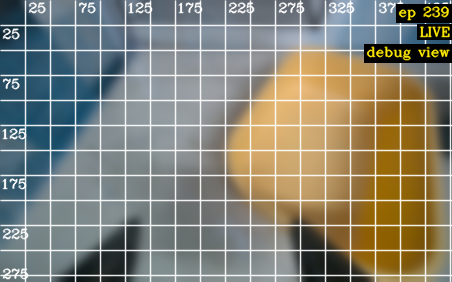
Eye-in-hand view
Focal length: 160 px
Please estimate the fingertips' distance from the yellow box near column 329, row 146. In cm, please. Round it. 20 cm
